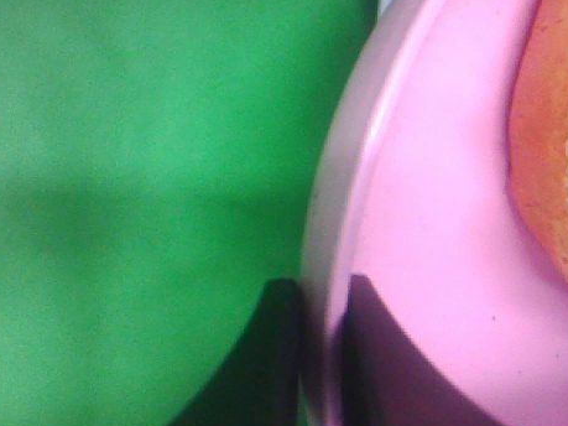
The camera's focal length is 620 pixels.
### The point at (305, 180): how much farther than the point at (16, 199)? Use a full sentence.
The distance from the camera to the point at (305, 180) exceeds that to the point at (16, 199) by 3.8 cm.

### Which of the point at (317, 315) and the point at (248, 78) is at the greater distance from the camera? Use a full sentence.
Between the point at (317, 315) and the point at (248, 78), the greater distance from the camera belongs to the point at (248, 78).

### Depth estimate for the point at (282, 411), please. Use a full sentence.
The photo places the point at (282, 411) at a depth of 7.6 cm.

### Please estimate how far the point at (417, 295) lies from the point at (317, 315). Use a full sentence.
From the point at (417, 295) to the point at (317, 315) it is 4.5 cm.

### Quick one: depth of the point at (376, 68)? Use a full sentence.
In this image, the depth of the point at (376, 68) is roughly 10.5 cm.

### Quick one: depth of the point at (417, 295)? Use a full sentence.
The point at (417, 295) appears at a camera distance of 14.2 cm.

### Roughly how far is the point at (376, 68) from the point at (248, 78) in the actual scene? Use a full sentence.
Measured point to point, the point at (376, 68) and the point at (248, 78) are 7.4 cm apart.

